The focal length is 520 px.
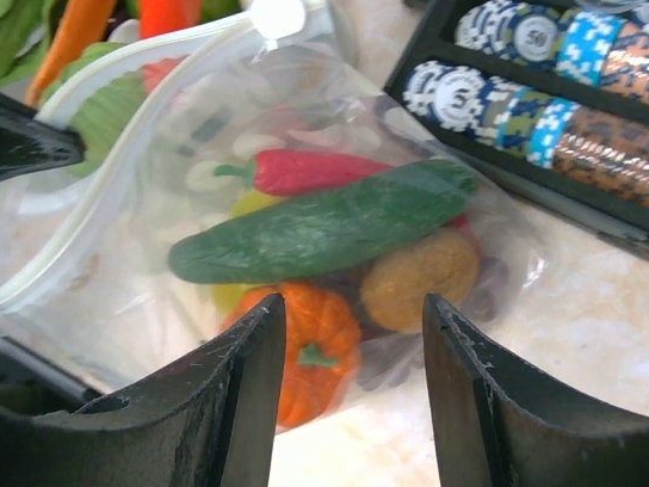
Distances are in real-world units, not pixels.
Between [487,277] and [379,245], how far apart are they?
76 millimetres

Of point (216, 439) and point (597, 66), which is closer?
point (216, 439)

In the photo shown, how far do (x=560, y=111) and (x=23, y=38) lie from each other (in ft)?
1.317

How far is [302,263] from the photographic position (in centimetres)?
27.1

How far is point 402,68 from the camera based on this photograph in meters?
0.334

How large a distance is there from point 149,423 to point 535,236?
1.001ft

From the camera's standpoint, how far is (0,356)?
0.548m

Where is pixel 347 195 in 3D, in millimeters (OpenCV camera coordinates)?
(12, -25, 266)

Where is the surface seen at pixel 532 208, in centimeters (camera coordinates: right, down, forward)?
(13.6, -2.3, 32.7)

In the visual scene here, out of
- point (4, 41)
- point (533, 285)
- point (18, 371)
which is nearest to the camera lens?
point (533, 285)

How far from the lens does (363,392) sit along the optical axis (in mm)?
323

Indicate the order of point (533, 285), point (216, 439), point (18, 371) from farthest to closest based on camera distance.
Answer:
point (18, 371), point (533, 285), point (216, 439)

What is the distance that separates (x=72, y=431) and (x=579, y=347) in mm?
314

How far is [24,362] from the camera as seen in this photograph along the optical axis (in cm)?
53.1

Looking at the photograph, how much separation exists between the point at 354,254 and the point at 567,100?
0.143 m

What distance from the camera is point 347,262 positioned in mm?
272

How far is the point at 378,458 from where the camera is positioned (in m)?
0.349

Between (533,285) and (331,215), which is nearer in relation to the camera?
(331,215)

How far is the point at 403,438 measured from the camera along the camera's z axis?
0.343 meters

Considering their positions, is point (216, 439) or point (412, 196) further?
point (412, 196)

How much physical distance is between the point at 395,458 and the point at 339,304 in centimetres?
13.3

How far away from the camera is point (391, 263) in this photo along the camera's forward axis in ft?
0.894

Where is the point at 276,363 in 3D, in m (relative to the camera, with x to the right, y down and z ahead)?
(-0.011, 0.029, 0.128)
